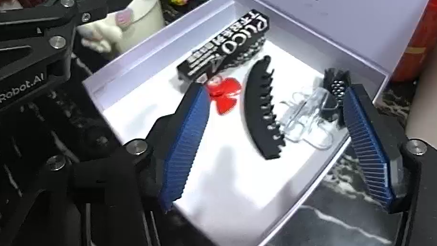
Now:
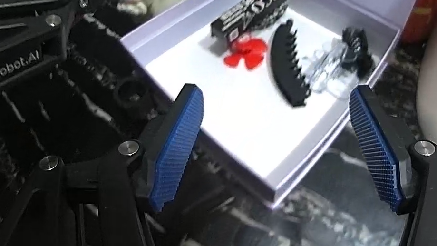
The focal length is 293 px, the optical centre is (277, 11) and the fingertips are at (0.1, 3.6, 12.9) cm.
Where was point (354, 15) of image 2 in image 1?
[338, 55]
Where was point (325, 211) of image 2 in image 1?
out of view
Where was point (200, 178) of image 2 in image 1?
[167, 231]
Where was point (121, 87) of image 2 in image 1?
[87, 130]
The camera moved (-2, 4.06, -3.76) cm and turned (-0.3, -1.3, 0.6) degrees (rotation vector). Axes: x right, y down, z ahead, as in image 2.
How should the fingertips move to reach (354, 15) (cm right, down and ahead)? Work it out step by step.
Same point in image 1: (338, 55)
Lens distortion: small
Without the rotation = (338, 55) rotated by (0.3, 1.3, -0.6) degrees = (345, 53)
Parallax in y = 53 − 15 = 38 px
Pixels from centre = 53 − 11 = 42 px
Depth = (focal length × move down − pixels from centre × move ahead) / parallax = (293 × 4.06 − 42 × (-3.76)) / 38 = (1189.58 − (-157.92)) / 38 = 1347.5 / 38 = 35.5 cm
Right of the camera ≈ 9.5 cm
Down from the camera ≈ 0.5 cm
Offset = (right, down, depth) − fingertips = (9.5, 0.5, 35.5) − (0.1, 3.6, 12.9) = (9.4, -3.1, 22.6) cm
Would the fingertips close on that exact spot? no
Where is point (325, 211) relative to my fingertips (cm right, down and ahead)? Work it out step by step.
Same point in image 1: out of view, so can't triangulate
Depth by eye ≈ 21.3 cm
Right of the camera ≈ 4.3 cm
Down from the camera ≈ 17.7 cm
Offset = (right, down, depth) − fingertips = (4.3, 17.7, 21.3) − (0.1, 3.6, 12.9) = (4.2, 14.1, 8.4) cm
Would the fingertips close on that exact spot? no
